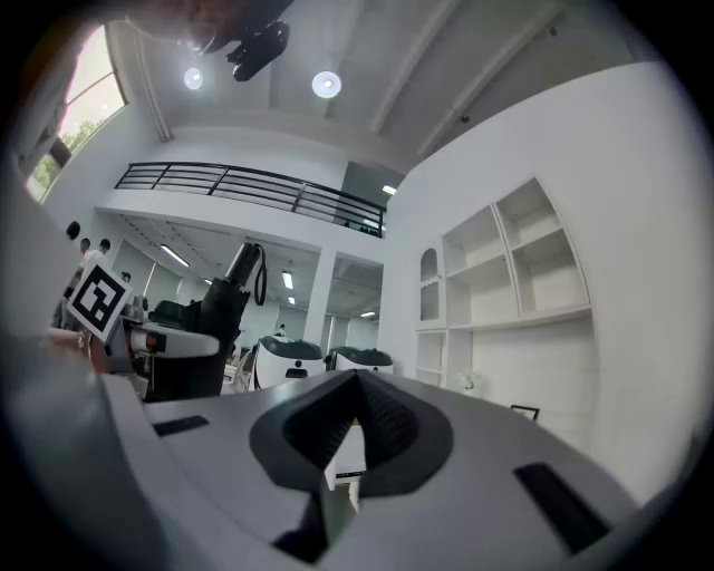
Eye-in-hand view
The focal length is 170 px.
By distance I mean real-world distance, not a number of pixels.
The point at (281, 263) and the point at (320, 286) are 1.98 m apart.
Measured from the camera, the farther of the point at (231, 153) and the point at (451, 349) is the point at (231, 153).
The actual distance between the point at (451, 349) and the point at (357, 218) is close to 2.86 m.
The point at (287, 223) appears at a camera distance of 2.27 m.
